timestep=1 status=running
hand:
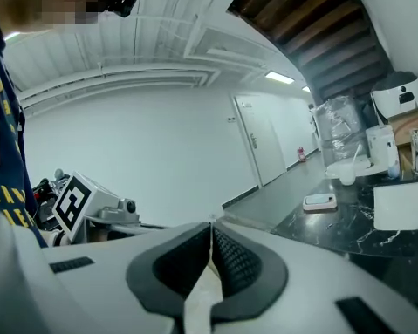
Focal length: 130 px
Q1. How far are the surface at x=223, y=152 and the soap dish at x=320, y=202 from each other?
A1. 1.96 meters

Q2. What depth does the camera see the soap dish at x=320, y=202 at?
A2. 0.38 meters

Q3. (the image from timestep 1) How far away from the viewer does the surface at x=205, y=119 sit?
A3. 2.22 meters

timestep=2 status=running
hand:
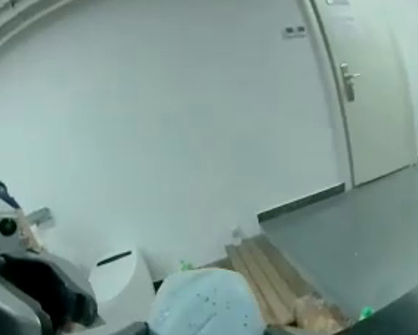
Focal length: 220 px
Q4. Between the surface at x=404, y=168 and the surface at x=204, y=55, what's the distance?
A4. 2.30 meters

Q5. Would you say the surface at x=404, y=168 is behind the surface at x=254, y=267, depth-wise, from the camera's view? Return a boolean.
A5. true

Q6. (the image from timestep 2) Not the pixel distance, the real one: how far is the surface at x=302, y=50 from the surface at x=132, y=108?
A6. 1.48 meters

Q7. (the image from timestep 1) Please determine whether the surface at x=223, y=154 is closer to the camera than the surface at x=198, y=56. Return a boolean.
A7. false

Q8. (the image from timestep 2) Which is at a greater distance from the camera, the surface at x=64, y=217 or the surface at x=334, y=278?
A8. the surface at x=64, y=217

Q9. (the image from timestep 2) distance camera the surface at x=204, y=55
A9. 1.75 meters

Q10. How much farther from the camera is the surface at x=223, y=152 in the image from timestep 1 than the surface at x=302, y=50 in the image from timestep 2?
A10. 0.49 meters

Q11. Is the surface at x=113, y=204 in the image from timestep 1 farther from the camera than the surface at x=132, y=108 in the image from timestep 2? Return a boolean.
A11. false

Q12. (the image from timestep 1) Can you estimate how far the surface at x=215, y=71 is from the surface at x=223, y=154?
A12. 1.46 meters

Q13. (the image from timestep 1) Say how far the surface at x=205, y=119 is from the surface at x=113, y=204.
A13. 2.24 meters

